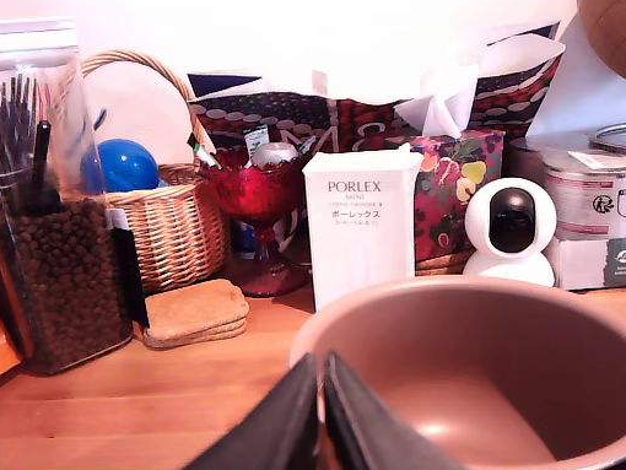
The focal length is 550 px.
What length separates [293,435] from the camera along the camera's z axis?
0.092 m

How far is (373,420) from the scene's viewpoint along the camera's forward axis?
9.5cm

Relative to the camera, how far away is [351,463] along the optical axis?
8.9cm

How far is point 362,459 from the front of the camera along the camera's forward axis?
83 millimetres

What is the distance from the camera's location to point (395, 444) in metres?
0.087

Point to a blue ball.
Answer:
(125, 166)

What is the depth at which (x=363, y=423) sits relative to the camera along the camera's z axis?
0.094m
